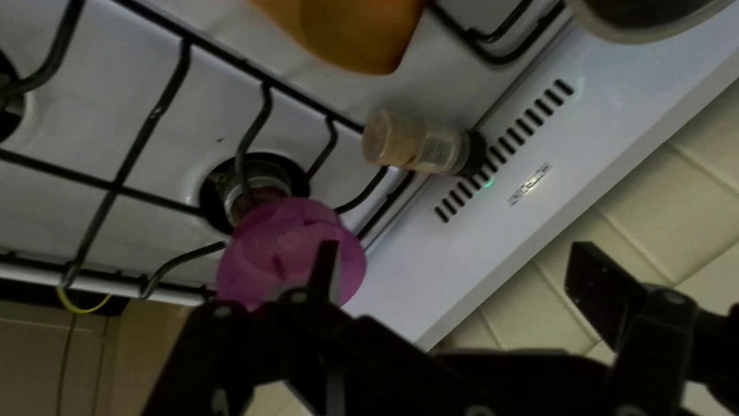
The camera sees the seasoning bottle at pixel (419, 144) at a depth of 13.3 inches.
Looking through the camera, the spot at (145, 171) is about 13.5 inches away.
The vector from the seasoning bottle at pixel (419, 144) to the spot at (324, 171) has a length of 4.2 inches.
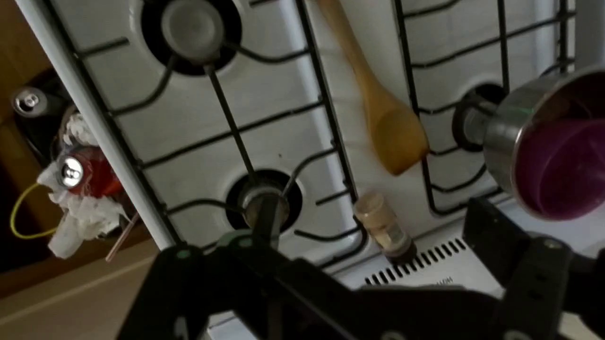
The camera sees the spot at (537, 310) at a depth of 3.1 inches.
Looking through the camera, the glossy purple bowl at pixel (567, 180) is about 16.8 inches away.
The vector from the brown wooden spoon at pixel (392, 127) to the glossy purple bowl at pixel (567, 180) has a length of 8.8 inches.
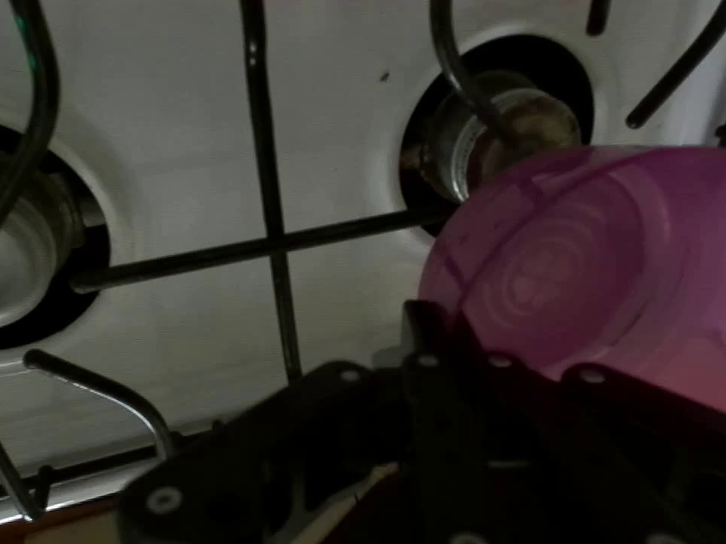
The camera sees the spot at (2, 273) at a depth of 7.8 inches.
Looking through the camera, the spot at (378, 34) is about 8.6 inches away.
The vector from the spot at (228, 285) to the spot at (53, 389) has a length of 3.7 inches.
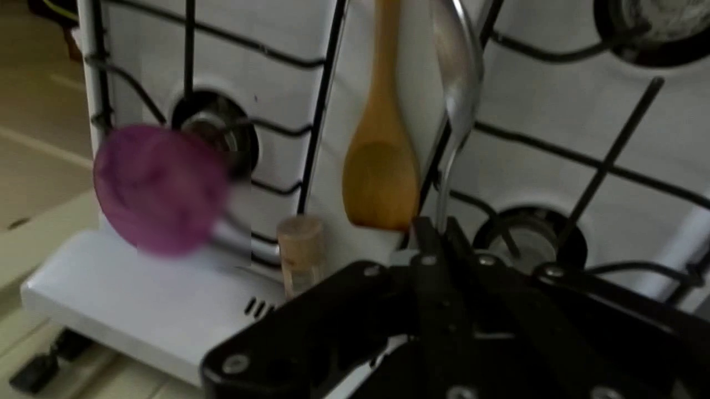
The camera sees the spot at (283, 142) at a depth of 15.9 inches.
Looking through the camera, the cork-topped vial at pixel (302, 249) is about 14.9 inches away.
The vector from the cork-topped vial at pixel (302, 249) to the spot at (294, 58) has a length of 6.8 inches.
